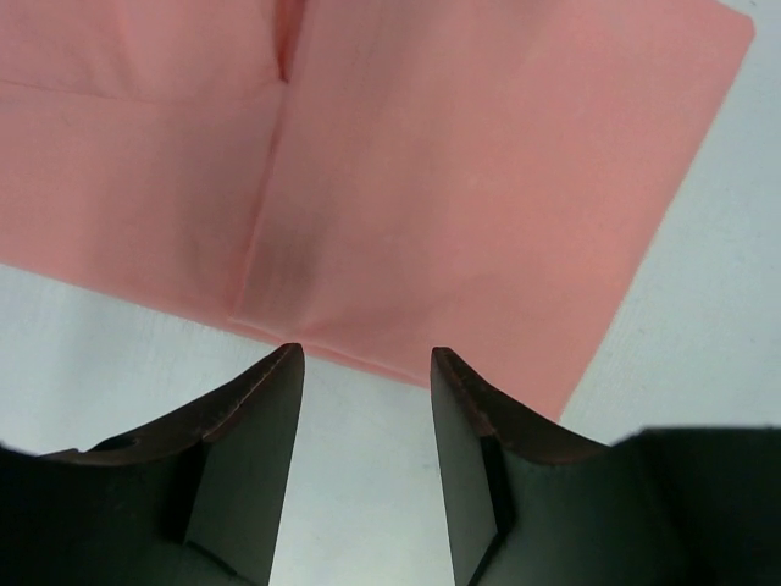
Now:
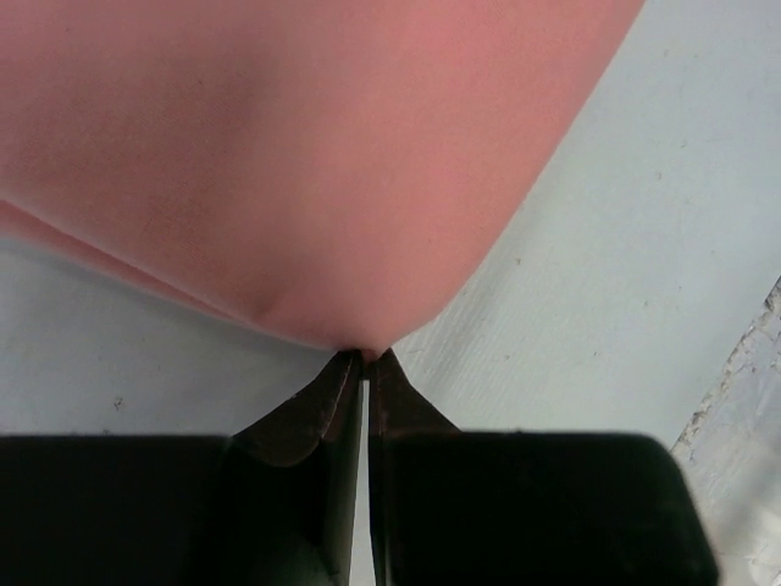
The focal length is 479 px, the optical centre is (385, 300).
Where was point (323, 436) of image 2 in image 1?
on the gripper
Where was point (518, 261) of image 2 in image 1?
[637, 332]
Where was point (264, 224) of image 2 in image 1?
[496, 341]
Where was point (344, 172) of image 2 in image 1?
[531, 310]
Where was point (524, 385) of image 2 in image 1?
[655, 403]
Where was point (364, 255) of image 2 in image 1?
[545, 346]
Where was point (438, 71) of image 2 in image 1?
[574, 251]
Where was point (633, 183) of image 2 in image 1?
[716, 269]
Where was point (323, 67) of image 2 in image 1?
[518, 268]
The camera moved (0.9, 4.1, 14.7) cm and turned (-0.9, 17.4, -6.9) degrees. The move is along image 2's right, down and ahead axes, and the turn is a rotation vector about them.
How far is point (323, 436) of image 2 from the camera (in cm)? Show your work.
Match in image 1: it moves with the camera, so can't triangulate
Estimated depth ≈ 7.8 cm
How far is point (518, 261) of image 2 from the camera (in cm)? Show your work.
Match in image 1: (637, 332)
Lens distortion: small
Corrected for the turn = (637, 332) rotated by (0.9, -17.4, 6.9) degrees = (468, 340)
Disparity in y = 340 − 261 = 79 px
Pixels from centre = 340 − 300 = 40 px
Depth = (focal length × move down − pixels from centre × move ahead) / disparity = (479 × 4.1 − 40 × 14.7) / 79 = (1963.9 − 588) / 79 = 1375.9 / 79 = 17.4 cm
